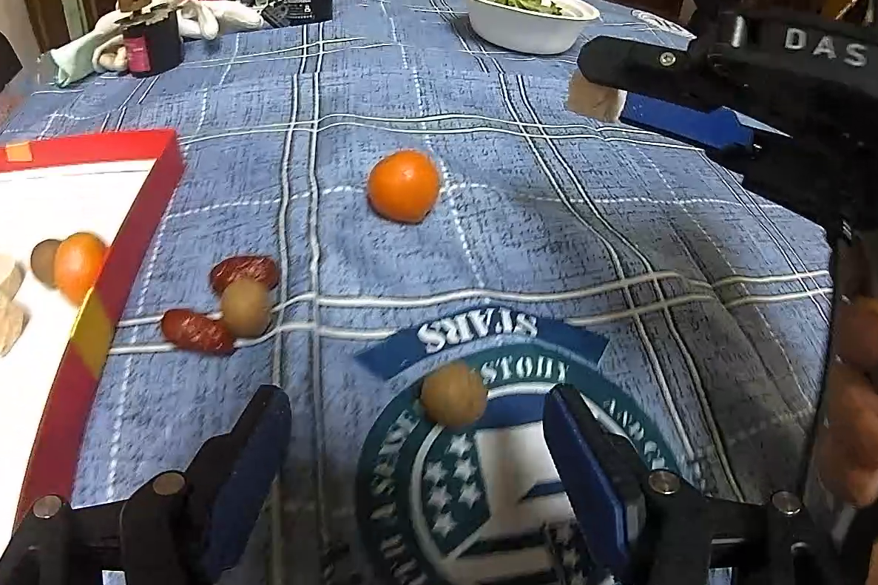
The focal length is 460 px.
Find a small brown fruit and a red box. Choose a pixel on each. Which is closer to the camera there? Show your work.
Small brown fruit: pixel (454, 393), depth ≈ 14.6 cm
Red box: pixel (138, 229), depth ≈ 18.8 cm
Compare the depths: 14.6 < 18.8
Answer: small brown fruit
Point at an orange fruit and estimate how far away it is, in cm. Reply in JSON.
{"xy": [79, 267], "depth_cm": 15.1}
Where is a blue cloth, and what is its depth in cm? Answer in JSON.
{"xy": [512, 245], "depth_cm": 21.5}
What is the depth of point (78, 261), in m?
0.15
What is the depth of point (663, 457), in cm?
14.4
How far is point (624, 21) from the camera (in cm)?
54.8
